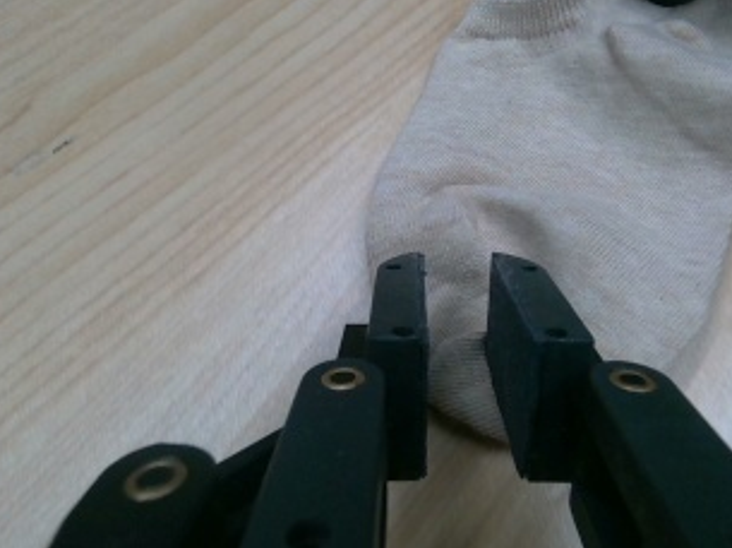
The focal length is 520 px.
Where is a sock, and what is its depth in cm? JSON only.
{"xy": [570, 159], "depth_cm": 12.5}
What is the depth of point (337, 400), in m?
0.065
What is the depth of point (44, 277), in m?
0.125
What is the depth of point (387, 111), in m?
0.148
